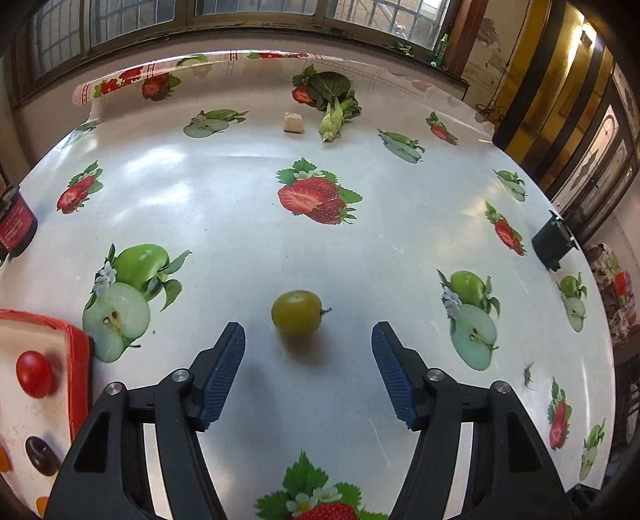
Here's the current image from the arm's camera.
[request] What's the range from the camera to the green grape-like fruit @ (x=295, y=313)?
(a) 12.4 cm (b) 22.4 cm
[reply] (a) 12.4 cm
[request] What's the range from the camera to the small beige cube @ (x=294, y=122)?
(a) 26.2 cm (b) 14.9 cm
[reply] (a) 26.2 cm
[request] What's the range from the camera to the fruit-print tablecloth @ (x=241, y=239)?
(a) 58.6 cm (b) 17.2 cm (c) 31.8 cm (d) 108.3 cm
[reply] (b) 17.2 cm
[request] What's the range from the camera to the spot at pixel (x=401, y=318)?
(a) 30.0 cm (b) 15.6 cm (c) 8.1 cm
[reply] (b) 15.6 cm
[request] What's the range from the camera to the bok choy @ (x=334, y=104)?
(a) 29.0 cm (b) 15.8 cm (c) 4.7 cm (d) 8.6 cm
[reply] (a) 29.0 cm
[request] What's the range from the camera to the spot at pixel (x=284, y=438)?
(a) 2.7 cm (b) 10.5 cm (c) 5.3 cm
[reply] (b) 10.5 cm
